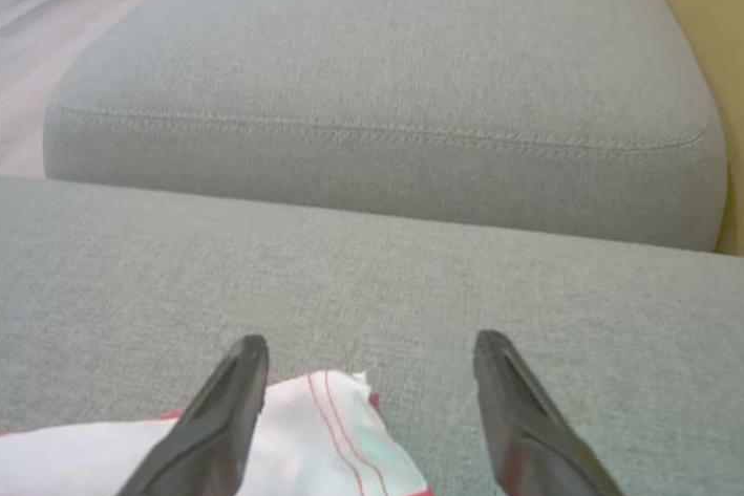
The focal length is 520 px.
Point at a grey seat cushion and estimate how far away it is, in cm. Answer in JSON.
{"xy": [404, 67], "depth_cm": 37.8}
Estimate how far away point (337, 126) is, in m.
0.369
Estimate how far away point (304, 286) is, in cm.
20.2
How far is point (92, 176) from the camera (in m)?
0.417
